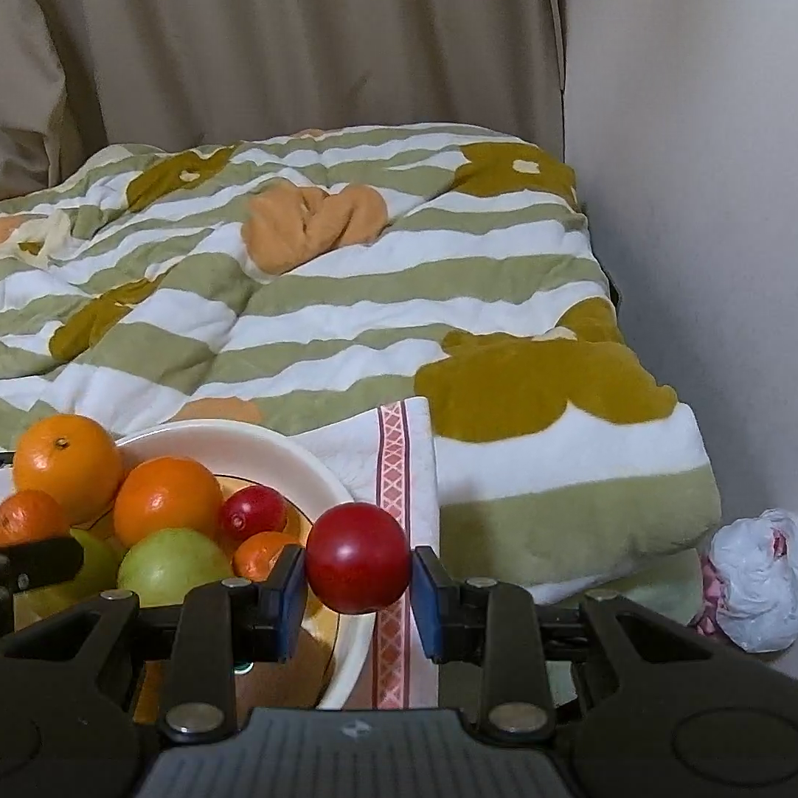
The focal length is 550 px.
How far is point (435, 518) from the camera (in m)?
0.274
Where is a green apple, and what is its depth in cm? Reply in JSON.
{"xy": [164, 565], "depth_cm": 20.8}
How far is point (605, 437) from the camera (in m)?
0.388
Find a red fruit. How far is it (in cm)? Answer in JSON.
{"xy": [356, 548], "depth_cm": 13.3}
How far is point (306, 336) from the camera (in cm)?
66.4
